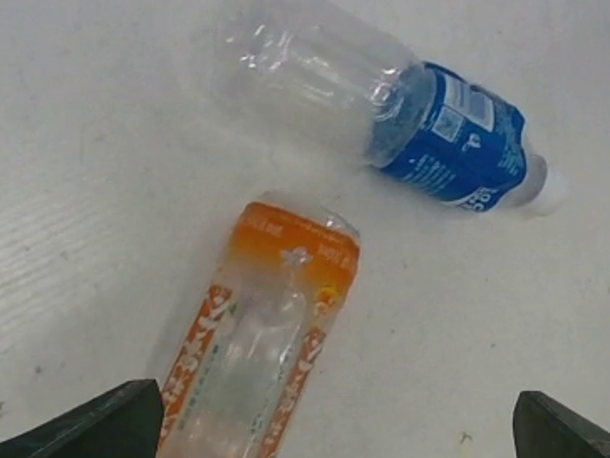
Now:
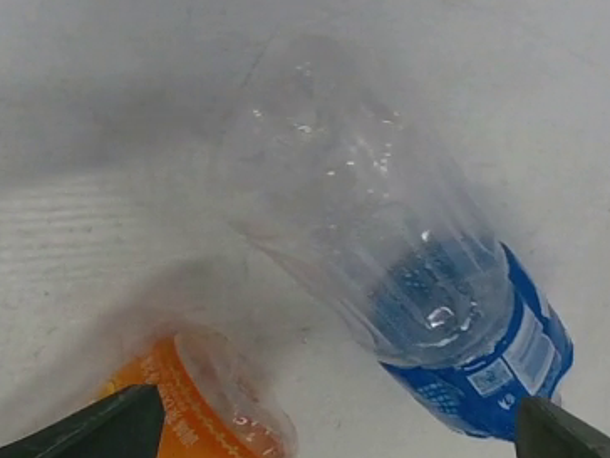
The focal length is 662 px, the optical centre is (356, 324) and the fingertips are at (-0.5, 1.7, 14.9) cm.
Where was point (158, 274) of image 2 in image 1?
[224, 190]
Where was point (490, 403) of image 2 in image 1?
[462, 146]
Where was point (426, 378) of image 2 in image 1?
[411, 154]
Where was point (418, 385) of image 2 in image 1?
[412, 166]
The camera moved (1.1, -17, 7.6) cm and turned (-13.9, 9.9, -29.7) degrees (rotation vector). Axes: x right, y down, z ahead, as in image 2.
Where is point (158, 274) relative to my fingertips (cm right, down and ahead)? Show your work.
Same point in image 1: (224, 190)
Lens distortion: small
Corrected for the turn = (224, 190) rotated by (13.9, -9.9, 29.7) degrees = (228, -81)
Disparity in y = -81 - 274 = -355 px
Pixels from centre = -81 - 324 = -405 px
Depth = (focal length * move down - pixels from centre * move ahead) / disparity = (662 * (-17) - (-405) * 7.6) / (-355) = (-11254 - (-3078)) / (-355) = -8176 / (-355) = 23.0 cm
Right of the camera = (x - centre x) * depth / focal length = (158 - 356) * 23.0 / 662 = -6.9 cm
Down from the camera = (y - centre y) * depth / focal length = (274 - 324) * 23.0 / 662 = -1.7 cm
From the fingertips = (right, down, depth) - fingertips = (-6.9, -1.7, 23.0) - (-0.5, 1.7, 14.9) = (-6.4, -3.4, 8.1) cm
Would the fingertips close on that exact spot? no
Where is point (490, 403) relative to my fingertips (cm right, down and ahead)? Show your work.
Same point in image 1: (462, 146)
Lens distortion: small
Corrected for the turn = (462, 146) rotated by (13.9, -9.9, 29.7) degrees = (477, 27)
Disparity in y = 27 - 403 = -376 px
Pixels from centre = 27 - 324 = -297 px
Depth = (focal length * move down - pixels from centre * move ahead) / disparity = (662 * (-17) - (-297) * 7.6) / (-376) = (-11254 - (-2257.2)) / (-376) = -8996.8 / (-376) = 23.9 cm
Right of the camera = (x - centre x) * depth / focal length = (490 - 356) * 23.9 / 662 = 4.8 cm
Down from the camera = (y - centre y) * depth / focal length = (403 - 324) * 23.9 / 662 = 2.9 cm
From the fingertips = (right, down, depth) - fingertips = (4.8, 2.9, 23.9) - (-0.5, 1.7, 14.9) = (5.3, 1.2, 9.0) cm
Would the fingertips close on that exact spot? no
